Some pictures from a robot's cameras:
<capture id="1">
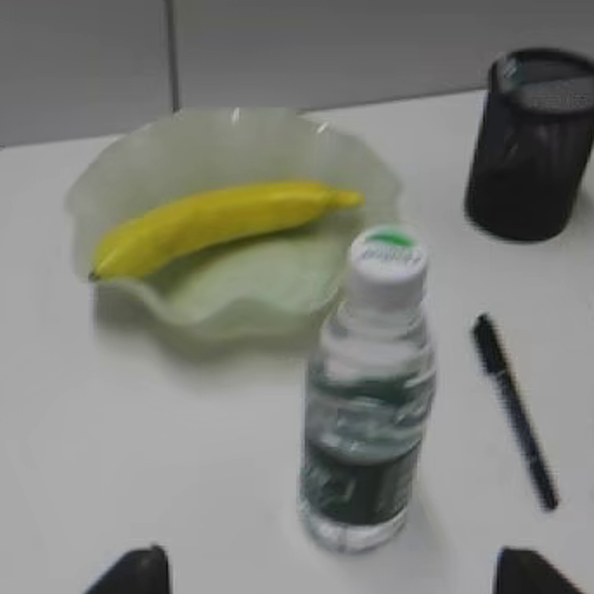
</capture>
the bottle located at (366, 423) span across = 5.6 cm
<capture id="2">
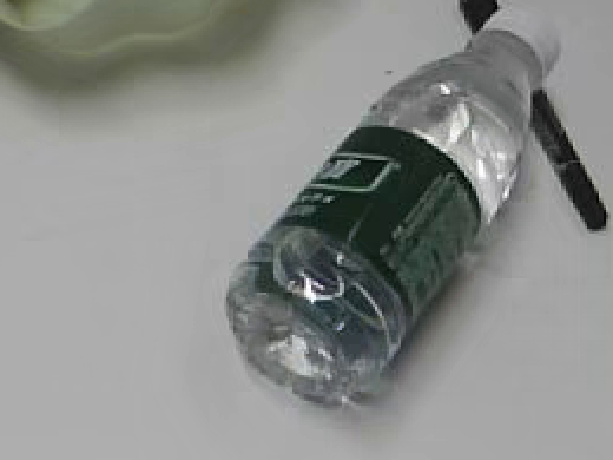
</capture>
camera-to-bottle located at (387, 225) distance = 36.2 cm
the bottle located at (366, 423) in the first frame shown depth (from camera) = 36.0 cm
